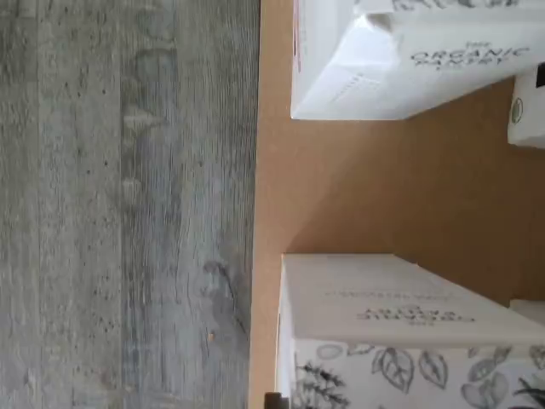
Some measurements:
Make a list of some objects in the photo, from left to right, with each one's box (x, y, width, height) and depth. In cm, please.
1. brown cardboard sheet: [250, 0, 295, 409]; 29.8 cm
2. white printed box: [291, 0, 254, 120]; 14.5 cm
3. white printed box: [508, 63, 37, 85]; 27.4 cm

